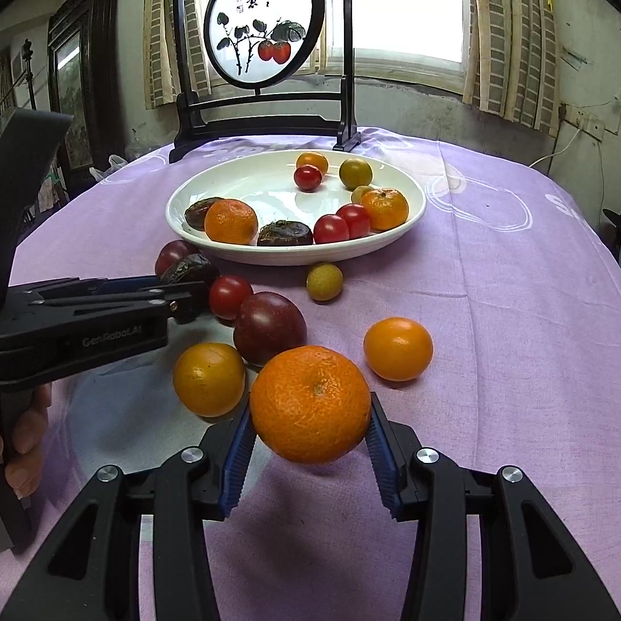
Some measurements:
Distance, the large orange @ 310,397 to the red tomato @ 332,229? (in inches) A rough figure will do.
6 in
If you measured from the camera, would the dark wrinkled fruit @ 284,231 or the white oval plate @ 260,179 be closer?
the dark wrinkled fruit
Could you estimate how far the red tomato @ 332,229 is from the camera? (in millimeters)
208 mm
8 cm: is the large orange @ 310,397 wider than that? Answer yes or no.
no
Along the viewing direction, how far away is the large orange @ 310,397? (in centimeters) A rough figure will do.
10 cm
